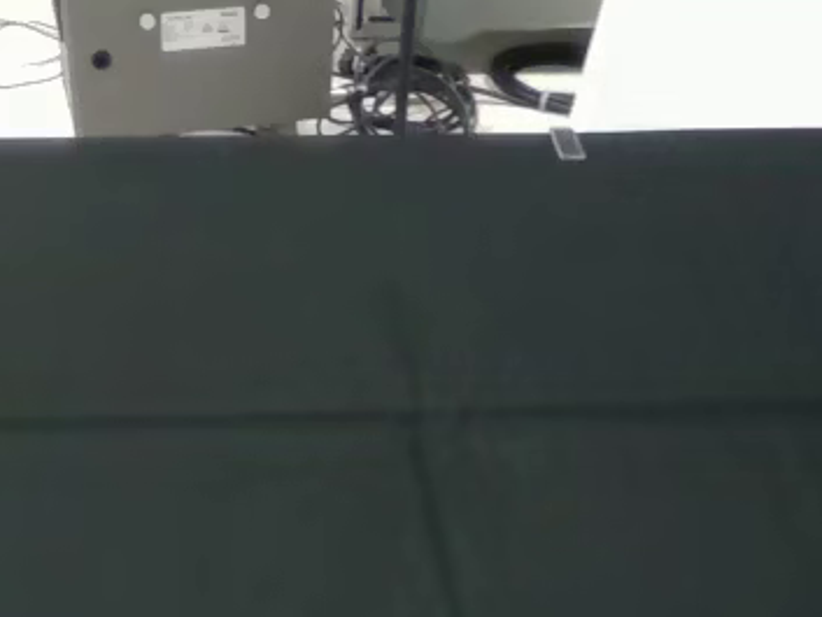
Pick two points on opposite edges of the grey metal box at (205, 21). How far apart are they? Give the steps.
Physical size ≈ 38.4 cm
Opposite edges: (61, 26), (331, 18)
Size in pixels = √((331 − 61)² + (26 − 18)²) = 270 px
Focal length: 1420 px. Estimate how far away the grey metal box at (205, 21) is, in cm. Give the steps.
Depth = focal length × physical size ÷ size in pixels = 1420 × 38.4 ÷ 270 = 202.0 cm
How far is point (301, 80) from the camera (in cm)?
208.3
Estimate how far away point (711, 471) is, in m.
0.767
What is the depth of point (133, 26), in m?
1.981
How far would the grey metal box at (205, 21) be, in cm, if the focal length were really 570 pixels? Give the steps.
Depth = focal length × physical size ÷ size in pixels = 570 × 38.4 ÷ 270 = 81.1 cm
